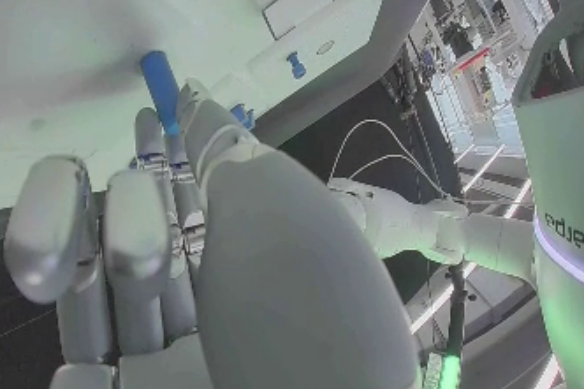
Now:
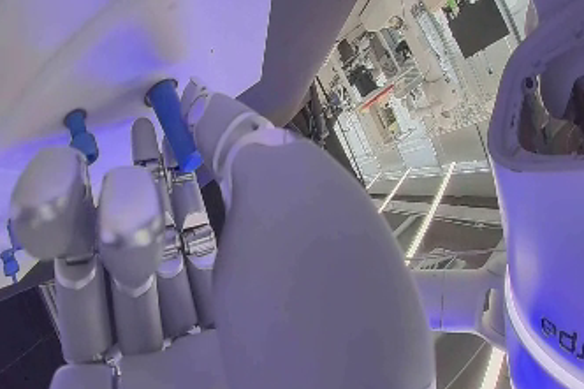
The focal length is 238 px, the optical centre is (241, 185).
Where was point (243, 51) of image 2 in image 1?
[361, 25]
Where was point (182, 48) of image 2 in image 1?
[336, 25]
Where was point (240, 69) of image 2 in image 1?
[358, 34]
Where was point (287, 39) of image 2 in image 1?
[386, 16]
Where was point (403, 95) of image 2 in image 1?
[499, 61]
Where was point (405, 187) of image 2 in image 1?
[496, 165]
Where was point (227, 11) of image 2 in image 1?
[359, 8]
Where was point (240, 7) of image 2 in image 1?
[364, 5]
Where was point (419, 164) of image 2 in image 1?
[512, 142]
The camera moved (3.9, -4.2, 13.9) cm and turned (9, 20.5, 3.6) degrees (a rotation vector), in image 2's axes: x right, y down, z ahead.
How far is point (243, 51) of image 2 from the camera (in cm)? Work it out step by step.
Match in image 1: (361, 25)
Lens distortion: too large to triangulate
Estimated depth ≈ 16.4 cm
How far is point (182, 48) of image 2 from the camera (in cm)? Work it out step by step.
Match in image 1: (336, 25)
Lens distortion: too large to triangulate
Estimated depth ≈ 11.6 cm
